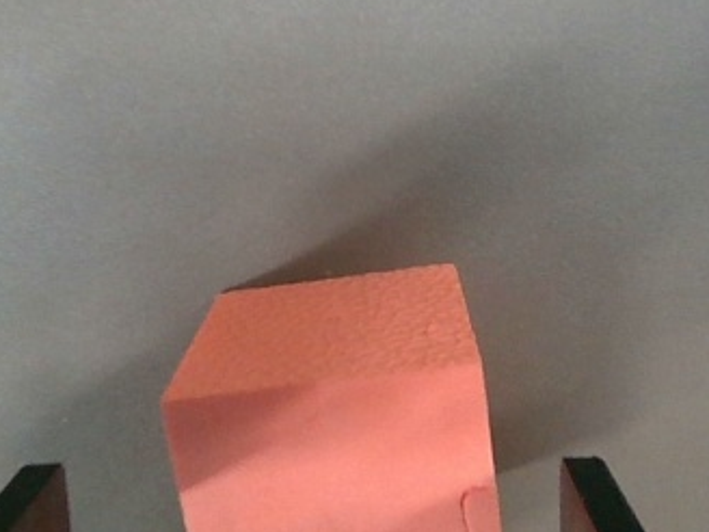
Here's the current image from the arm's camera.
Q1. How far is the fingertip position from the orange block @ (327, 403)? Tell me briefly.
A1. I'd put it at 2.7 centimetres.

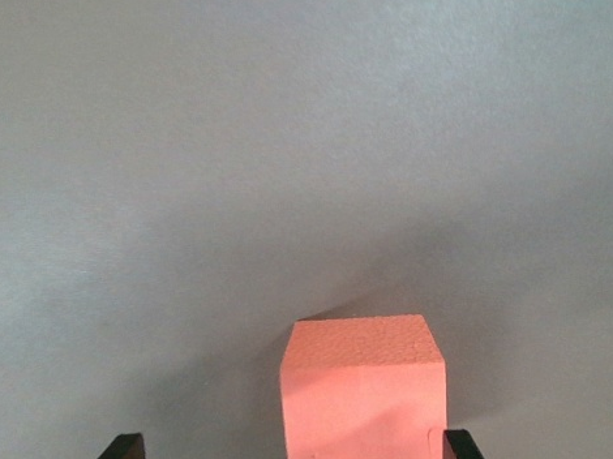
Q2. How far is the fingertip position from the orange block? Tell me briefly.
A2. I'd put it at 3.0 centimetres.

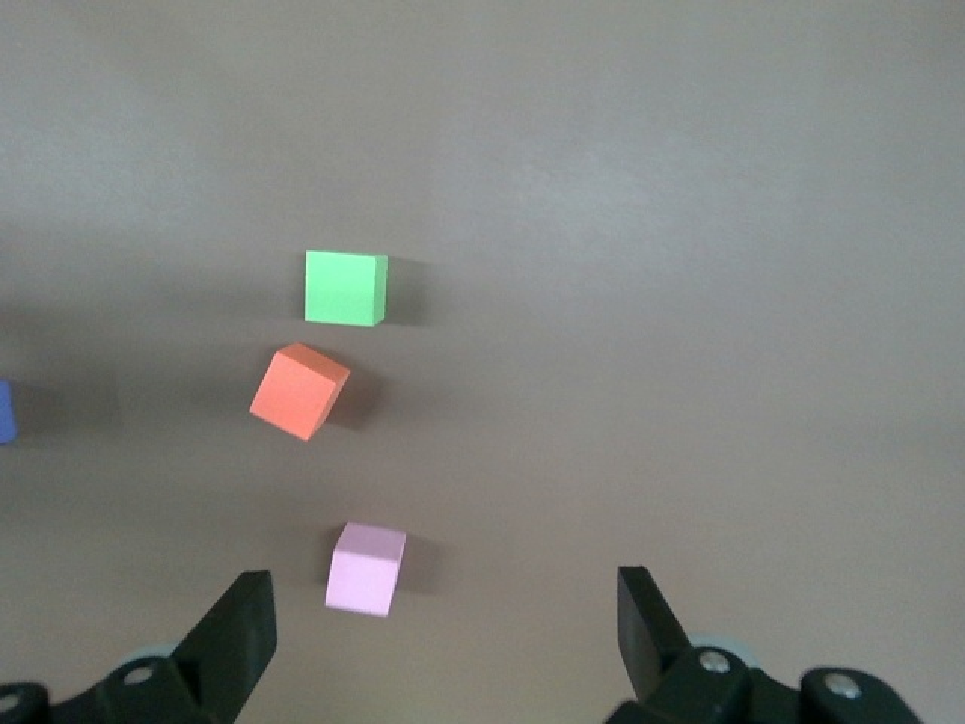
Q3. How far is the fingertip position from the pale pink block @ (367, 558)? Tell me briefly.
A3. I'd put it at 42.0 centimetres.

